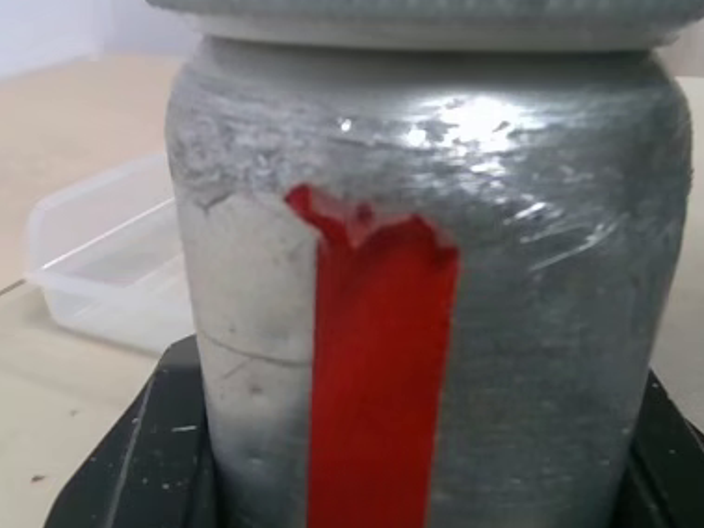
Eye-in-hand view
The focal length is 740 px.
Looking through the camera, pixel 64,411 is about 0.223 m away.
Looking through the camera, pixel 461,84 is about 0.056 m away.
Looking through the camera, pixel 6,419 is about 0.221 m away.
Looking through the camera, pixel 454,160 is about 0.055 m away.
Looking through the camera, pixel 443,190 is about 0.055 m away.
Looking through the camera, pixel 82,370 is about 0.243 m away.
